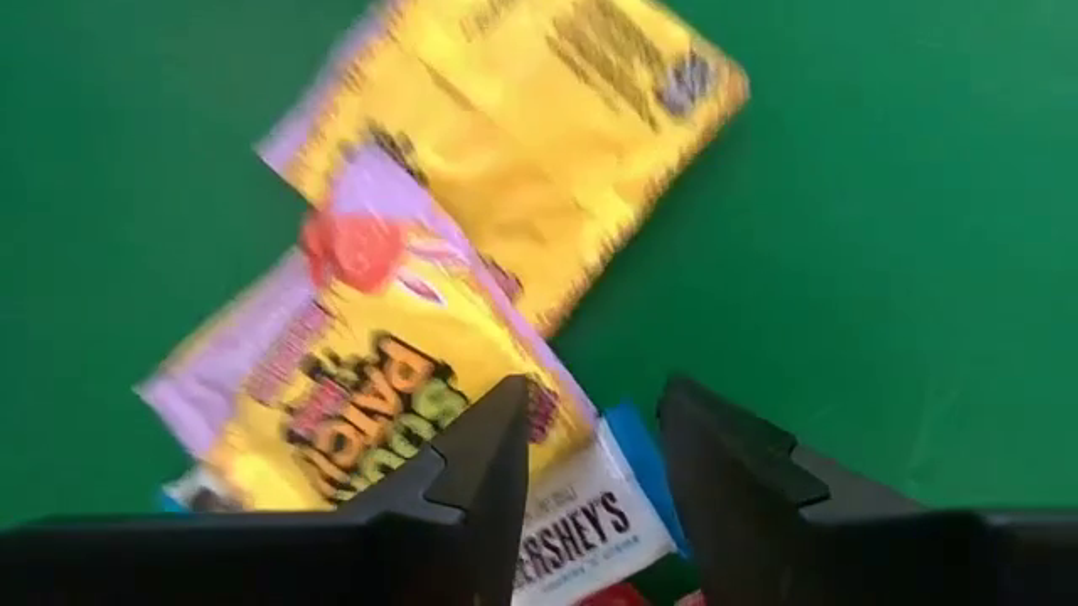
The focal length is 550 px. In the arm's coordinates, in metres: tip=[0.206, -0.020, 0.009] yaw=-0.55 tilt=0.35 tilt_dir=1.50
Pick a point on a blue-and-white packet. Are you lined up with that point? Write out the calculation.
Blue-and-white packet: at (581, 522)
Going straight down, the gripper lands at: (606, 389)
Error right in the picture: about -0.004 m
Error up in the picture: about -0.026 m
Picture right, in the arm's axes = (cos(yaw), sin(yaw)) = (cos(-0.55), sin(-0.55)) = (0.853, -0.523)
Picture up, in the arm's axes = (-sin(yaw), cos(yaw)) = (0.523, 0.853)
Move = error right * picture right + error up * picture up = -0.004 * (0.853, -0.523) + (-0.026) * (0.523, 0.853) = (-0.017, -0.020) m
New position = tip + move = (0.206, -0.020) + (-0.017, -0.020) = (0.189, -0.040) m
Distance to move = sqrt((-0.017)^2 + (-0.020)^2) = 0.026 m
Lined up (within 0.02 m)? 0.026 >= 0.02, so no
